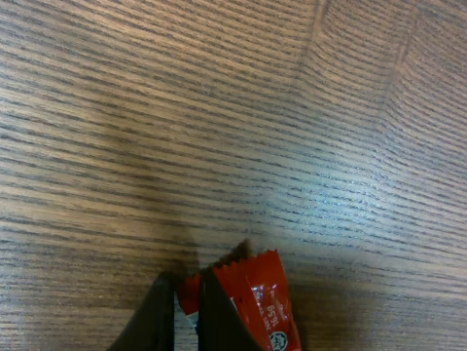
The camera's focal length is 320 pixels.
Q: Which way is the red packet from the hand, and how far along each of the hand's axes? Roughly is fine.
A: 2 centimeters to the right, 0 centimeters up and 0 centimeters forward to reach the red packet.
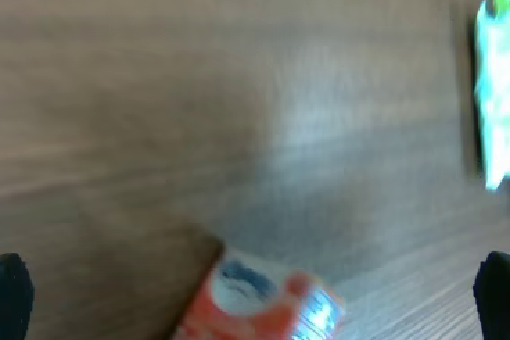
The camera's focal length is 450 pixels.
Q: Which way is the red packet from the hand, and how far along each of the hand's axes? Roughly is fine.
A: 0 centimeters to the right, 6 centimeters down and 4 centimeters forward to reach the red packet.
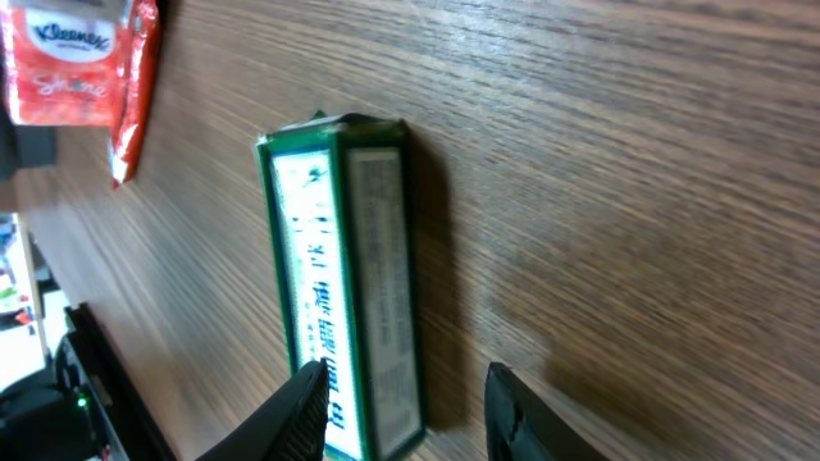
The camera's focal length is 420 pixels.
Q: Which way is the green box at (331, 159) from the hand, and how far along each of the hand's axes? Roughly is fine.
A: 2 centimeters to the left, 5 centimeters up and 2 centimeters forward to reach the green box.
